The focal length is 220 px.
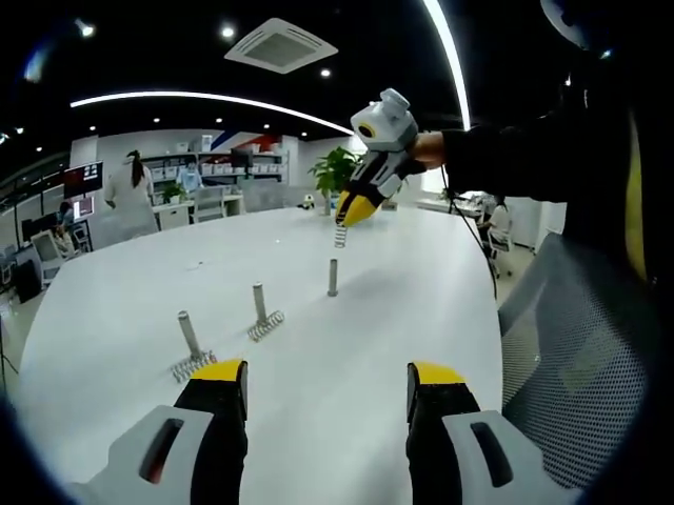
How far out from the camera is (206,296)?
1.067 feet

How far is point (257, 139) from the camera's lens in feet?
18.303

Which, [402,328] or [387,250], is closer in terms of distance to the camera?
[402,328]

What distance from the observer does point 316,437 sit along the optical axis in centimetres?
13.1

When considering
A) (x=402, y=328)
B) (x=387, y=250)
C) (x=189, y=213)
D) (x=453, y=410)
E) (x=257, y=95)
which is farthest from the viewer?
(x=257, y=95)

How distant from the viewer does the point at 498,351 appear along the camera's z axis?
20.6 centimetres

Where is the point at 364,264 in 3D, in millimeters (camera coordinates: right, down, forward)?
(72, 9, 487)

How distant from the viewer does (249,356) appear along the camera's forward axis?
21.3 centimetres

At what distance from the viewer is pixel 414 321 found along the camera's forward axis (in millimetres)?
284

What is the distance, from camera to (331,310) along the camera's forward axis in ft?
1.020

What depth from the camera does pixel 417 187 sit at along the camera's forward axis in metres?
4.814

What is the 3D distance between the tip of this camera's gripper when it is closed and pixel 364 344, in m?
0.137

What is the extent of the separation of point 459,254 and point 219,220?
107.4 cm

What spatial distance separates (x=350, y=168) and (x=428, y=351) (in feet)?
2.528

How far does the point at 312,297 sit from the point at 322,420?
21.3 centimetres

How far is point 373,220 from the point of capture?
107.0 cm

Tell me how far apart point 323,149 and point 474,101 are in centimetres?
451.2

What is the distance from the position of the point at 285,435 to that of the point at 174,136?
6057mm

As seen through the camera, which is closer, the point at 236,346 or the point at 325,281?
the point at 236,346

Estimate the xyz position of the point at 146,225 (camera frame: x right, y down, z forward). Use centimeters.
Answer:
(-105.7, -20.1, 93.7)

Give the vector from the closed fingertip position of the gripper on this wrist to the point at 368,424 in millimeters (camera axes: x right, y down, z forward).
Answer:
(26, 74, 27)

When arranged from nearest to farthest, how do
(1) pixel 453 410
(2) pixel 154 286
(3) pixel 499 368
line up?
(1) pixel 453 410 < (3) pixel 499 368 < (2) pixel 154 286

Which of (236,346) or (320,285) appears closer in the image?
(236,346)

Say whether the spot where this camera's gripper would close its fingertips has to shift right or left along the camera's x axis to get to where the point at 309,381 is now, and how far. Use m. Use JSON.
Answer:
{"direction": "left", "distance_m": 0.025}

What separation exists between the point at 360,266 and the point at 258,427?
382mm

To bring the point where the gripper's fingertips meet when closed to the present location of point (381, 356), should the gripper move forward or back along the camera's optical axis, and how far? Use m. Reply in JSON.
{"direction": "forward", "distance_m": 0.108}

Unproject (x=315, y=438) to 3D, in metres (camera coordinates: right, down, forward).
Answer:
(-0.013, 0.136, 0.130)
